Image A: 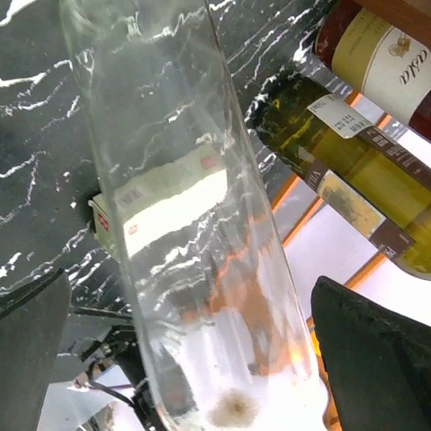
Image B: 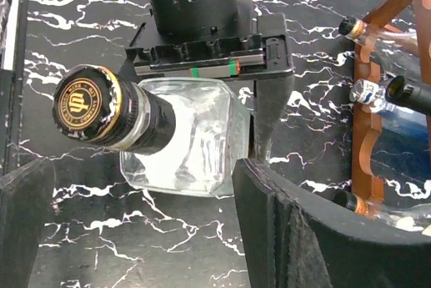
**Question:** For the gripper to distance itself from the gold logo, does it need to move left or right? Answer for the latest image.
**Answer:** right

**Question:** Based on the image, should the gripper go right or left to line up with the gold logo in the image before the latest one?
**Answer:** right

